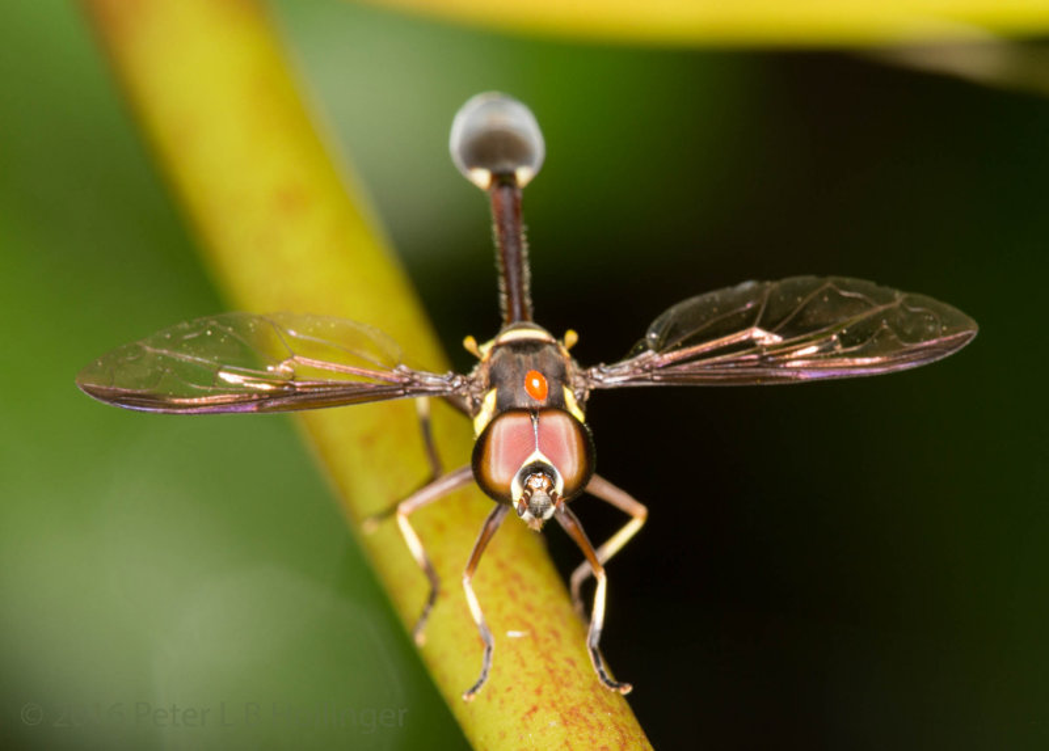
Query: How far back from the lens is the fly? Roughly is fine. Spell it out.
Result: four centimetres
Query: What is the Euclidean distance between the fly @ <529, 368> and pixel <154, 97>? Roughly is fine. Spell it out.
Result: one centimetre
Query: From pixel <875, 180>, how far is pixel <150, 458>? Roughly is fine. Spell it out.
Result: two centimetres
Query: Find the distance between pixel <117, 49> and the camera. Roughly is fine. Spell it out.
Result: four centimetres
